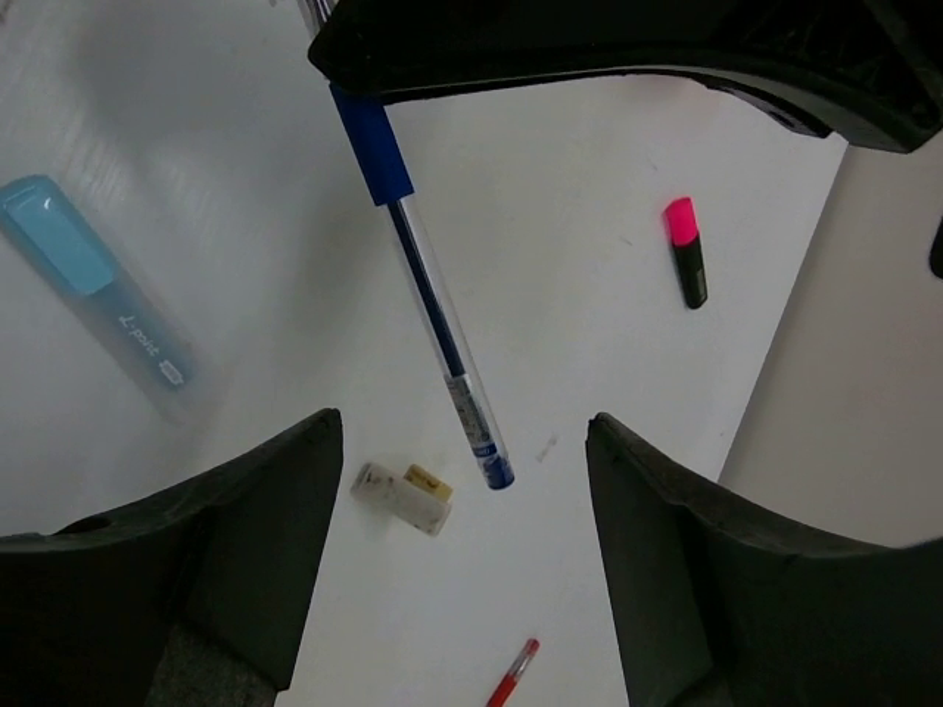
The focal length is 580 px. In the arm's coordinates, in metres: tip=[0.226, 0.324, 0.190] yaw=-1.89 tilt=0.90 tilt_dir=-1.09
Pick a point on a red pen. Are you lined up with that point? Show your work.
Red pen: pixel (532, 647)
Spot straight below the gripper: (232, 312)
Gap right in the picture ≈ 0.216 m
Gap up in the picture ≈ -0.328 m
Picture right, in the arm's axes = (cos(yaw), sin(yaw)) = (cos(-1.89), sin(-1.89)) = (-0.314, -0.949)
Picture up, in the arm's axes = (-sin(yaw), cos(yaw)) = (0.949, -0.314)
Move = gap right × picture right + gap up × picture up = 0.216 × (-0.314, -0.949) + (-0.328) × (0.949, -0.314) = (-0.379, -0.102) m
New position = tip + move = (0.226, 0.324) + (-0.379, -0.102) = (-0.153, 0.222) m
Distance to move = √((-0.379)² + (-0.102)²) = 0.392 m
Lined up (within 0.02 m)? 0.392 ≥ 0.02, so no
